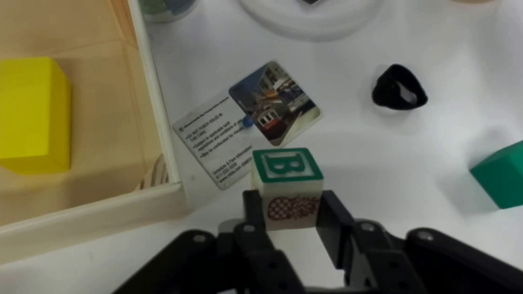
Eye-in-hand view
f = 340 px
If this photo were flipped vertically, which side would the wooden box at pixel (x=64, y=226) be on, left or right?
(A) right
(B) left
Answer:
(B) left
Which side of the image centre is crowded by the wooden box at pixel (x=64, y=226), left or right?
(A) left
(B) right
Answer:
(A) left
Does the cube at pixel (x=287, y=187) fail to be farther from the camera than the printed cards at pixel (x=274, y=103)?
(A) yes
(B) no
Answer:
(A) yes
